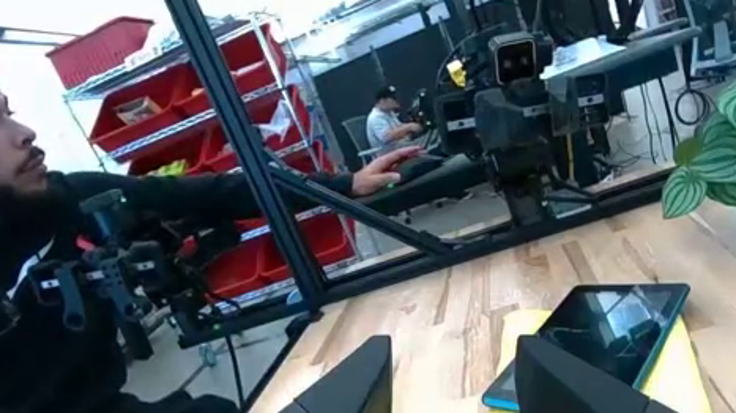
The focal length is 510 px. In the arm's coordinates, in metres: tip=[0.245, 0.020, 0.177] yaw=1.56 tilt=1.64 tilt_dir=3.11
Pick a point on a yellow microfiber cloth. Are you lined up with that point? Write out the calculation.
Yellow microfiber cloth: pixel (673, 383)
Going straight down, the gripper lands: below the image
Offset right in the image ≈ 0.114 m
Offset up in the image ≈ 0.213 m
Image right, in the arm's axes = (cos(yaw), sin(yaw)) = (cos(1.56), sin(1.56)) = (0.011, 1.000)
Image up, in the arm's axes = (-sin(yaw), cos(yaw)) = (-1.000, 0.011)
Move = offset right × image right + offset up × image up = 0.114 × (0.011, 1.000) + 0.213 × (-1.000, 0.011) = (-0.212, 0.116) m
New position = tip + move = (0.245, 0.020) + (-0.212, 0.116) = (0.033, 0.136) m
Distance to move = √((-0.212)² + 0.116²) = 0.242 m
Lined up (within 0.02 m)? 0.242 ≥ 0.02, so no
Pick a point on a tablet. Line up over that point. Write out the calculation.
Tablet: pixel (610, 323)
Going straight down, the gripper lands: below the image
Offset right in the image ≈ 0.107 m
Offset up in the image ≈ 0.305 m
Image right, in the arm's axes = (cos(yaw), sin(yaw)) = (cos(1.56), sin(1.56)) = (0.011, 1.000)
Image up, in the arm's axes = (-sin(yaw), cos(yaw)) = (-1.000, 0.011)
Move = offset right × image right + offset up × image up = 0.107 × (0.011, 1.000) + 0.305 × (-1.000, 0.011) = (-0.304, 0.110) m
New position = tip + move = (0.245, 0.020) + (-0.304, 0.110) = (-0.059, 0.130) m
Distance to move = √((-0.304)² + 0.110²) = 0.323 m
Lined up already (within 0.02 m)? 0.323 ≥ 0.02, so no
